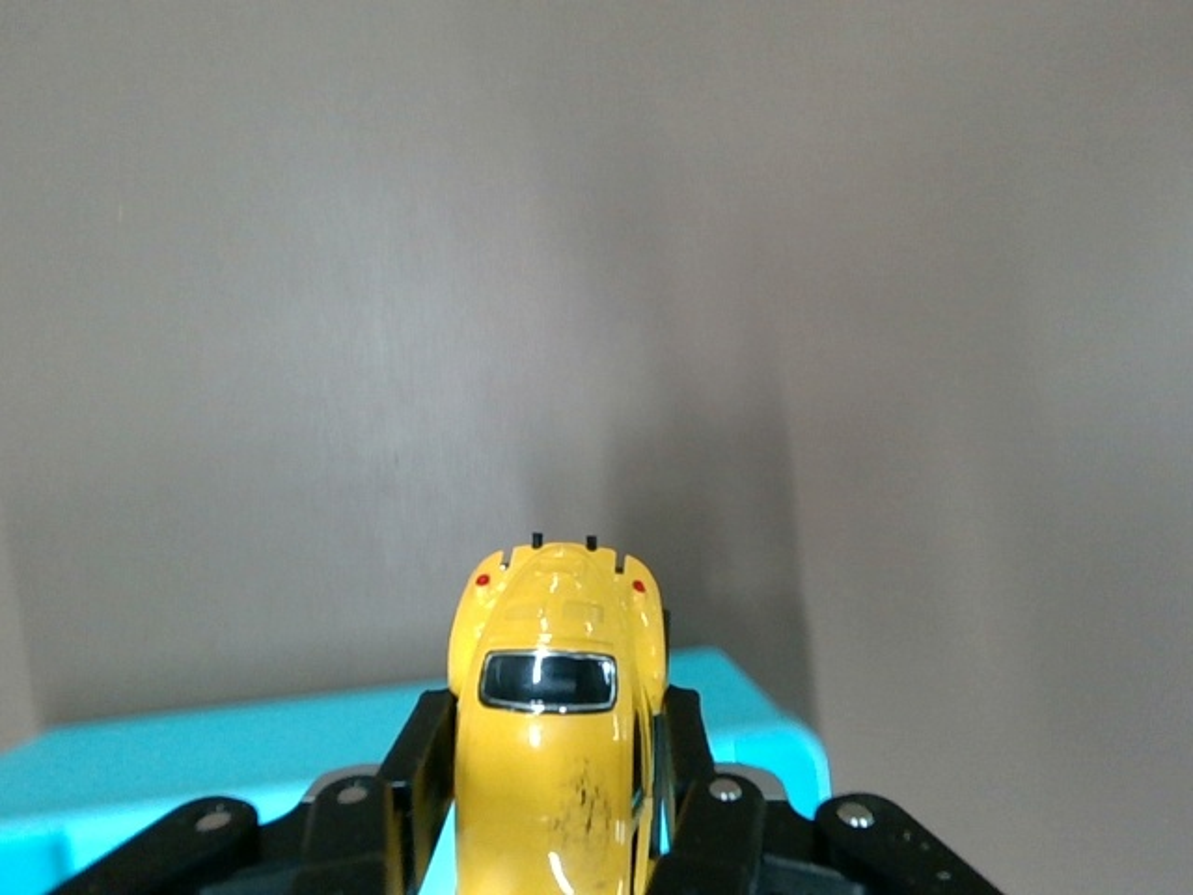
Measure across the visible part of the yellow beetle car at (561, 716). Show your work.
Actual size ≈ 3.8 cm
Opposite edges: (457, 716), (655, 716)
Apparent size = 655 - 457 = 198 px
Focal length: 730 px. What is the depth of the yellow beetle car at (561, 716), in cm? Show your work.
Depth = focal length × actual size / apparent size = 730 × 3.8 / 198 = 14.0 cm
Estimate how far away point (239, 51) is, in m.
0.287
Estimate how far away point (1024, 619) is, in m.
0.315
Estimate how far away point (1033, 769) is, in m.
0.320
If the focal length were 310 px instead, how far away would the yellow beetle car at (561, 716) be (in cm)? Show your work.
Depth = focal length × actual size / apparent size = 310 × 3.8 / 198 = 5.9 cm
